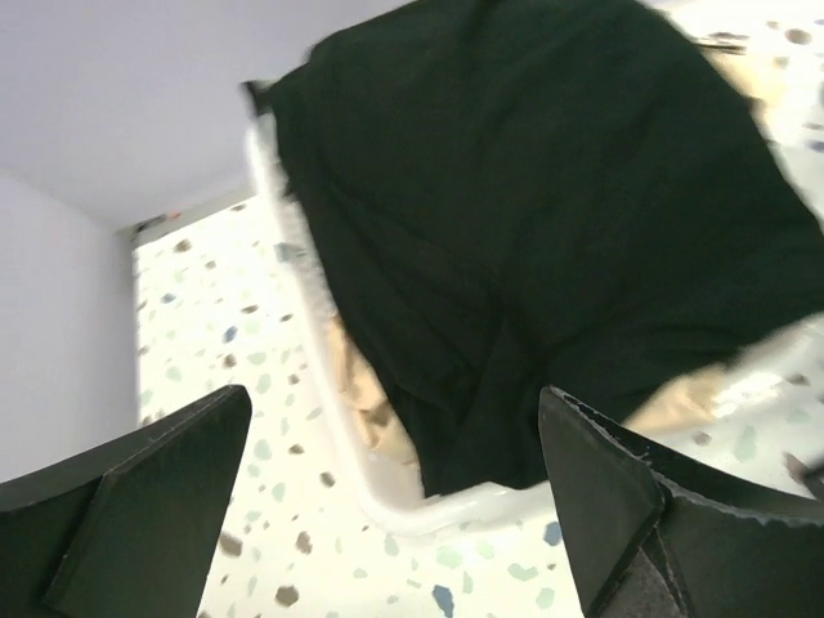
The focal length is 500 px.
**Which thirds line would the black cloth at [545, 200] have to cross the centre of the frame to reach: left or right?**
Left

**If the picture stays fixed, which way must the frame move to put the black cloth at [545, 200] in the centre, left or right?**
Right

